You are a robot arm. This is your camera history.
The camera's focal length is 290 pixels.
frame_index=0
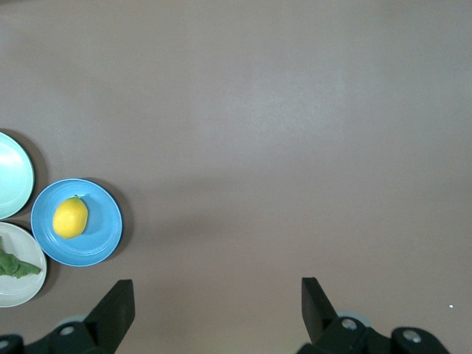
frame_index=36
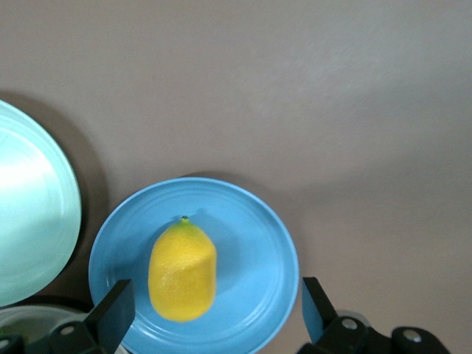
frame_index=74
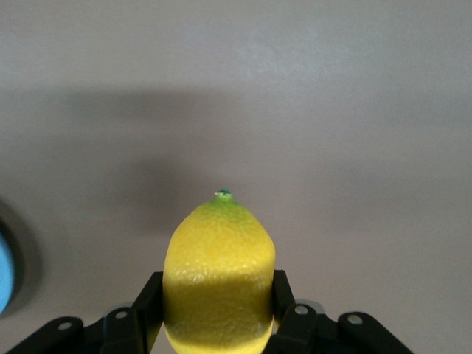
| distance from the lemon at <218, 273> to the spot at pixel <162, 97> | 0.22 m. |
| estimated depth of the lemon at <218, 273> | 0.12 m. |
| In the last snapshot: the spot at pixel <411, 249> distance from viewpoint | 0.35 m. |
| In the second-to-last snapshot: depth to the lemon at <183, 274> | 0.23 m. |
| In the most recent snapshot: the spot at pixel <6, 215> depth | 0.32 m. |
